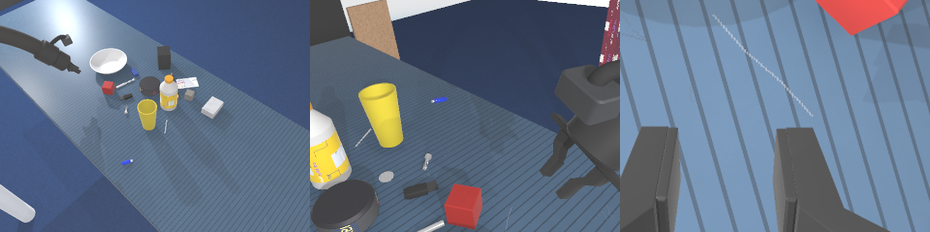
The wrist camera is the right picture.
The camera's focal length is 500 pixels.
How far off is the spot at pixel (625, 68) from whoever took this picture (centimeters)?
Its depth is about 19.3 centimeters.

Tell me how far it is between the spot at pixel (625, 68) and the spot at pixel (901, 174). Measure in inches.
That's roughly 5.1 inches.

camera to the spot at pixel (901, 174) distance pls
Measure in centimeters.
I'd estimate 22.9 centimeters.

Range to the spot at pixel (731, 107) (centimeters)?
The camera is 20.6 centimeters from the spot at pixel (731, 107).

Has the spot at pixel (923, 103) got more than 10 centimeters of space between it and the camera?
yes

